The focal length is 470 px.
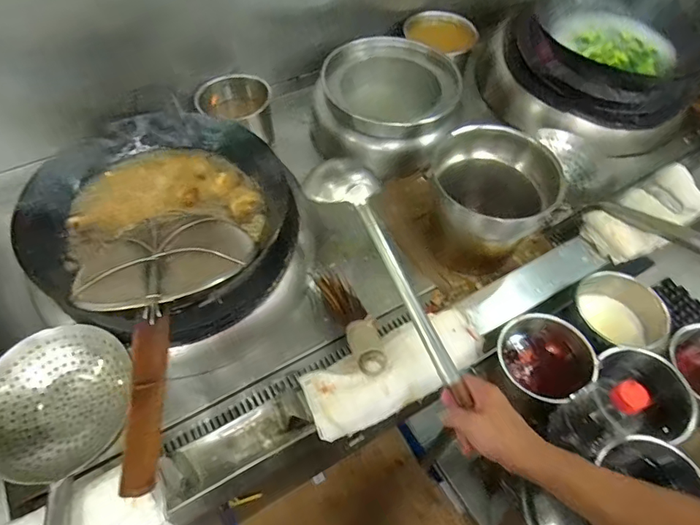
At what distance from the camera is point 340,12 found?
4.482 feet

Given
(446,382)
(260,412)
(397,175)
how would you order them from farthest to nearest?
(397,175), (260,412), (446,382)

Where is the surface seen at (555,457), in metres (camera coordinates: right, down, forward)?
(0.234, 0.222, 0.535)

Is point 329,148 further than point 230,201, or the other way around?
point 329,148

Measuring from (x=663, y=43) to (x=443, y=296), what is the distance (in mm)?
970

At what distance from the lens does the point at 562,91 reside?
1.252 meters

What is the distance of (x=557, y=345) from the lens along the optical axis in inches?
32.62

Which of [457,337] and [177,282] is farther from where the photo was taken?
[457,337]

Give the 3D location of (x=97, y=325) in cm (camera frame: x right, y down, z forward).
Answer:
(-42.4, 10.6, 78.9)

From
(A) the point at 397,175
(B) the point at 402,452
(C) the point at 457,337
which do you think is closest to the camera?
(C) the point at 457,337

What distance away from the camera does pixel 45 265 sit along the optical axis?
2.486 feet

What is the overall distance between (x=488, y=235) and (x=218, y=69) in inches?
36.53

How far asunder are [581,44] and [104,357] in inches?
54.11

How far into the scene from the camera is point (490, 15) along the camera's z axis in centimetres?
138.8

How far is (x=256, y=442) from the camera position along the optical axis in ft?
2.475

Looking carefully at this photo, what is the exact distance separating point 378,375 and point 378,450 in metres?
0.881

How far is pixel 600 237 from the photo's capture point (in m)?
0.977

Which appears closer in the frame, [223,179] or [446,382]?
[446,382]

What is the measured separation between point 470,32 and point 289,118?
57.5 cm

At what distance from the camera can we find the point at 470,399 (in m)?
0.637

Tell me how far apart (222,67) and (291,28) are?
0.228 m

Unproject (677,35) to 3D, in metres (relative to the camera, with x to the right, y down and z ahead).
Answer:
(0.895, -0.620, 1.283)

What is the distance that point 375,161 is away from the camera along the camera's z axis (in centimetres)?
114.5
